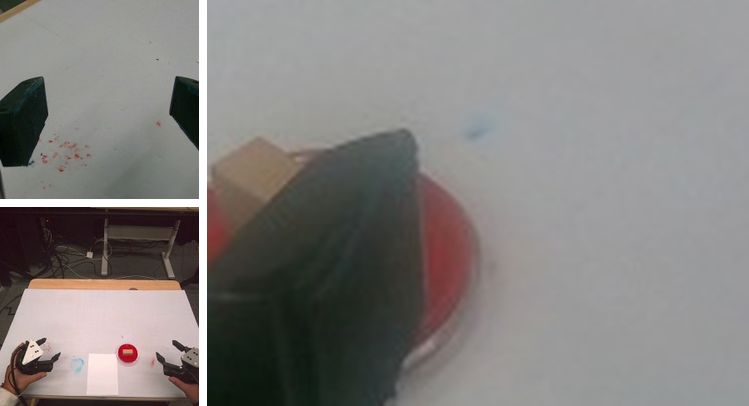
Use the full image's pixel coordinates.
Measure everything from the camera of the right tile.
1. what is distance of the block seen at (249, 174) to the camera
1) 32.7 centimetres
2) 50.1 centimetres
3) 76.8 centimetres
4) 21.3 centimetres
4
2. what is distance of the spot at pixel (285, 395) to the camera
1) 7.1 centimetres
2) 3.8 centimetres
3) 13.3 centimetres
1
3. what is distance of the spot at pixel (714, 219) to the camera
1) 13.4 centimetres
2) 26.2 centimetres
2
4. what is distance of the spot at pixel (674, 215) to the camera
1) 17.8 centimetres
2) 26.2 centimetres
2
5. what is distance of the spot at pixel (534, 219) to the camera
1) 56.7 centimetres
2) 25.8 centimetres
2
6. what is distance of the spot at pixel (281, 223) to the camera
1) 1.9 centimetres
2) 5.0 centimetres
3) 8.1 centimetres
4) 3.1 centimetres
3
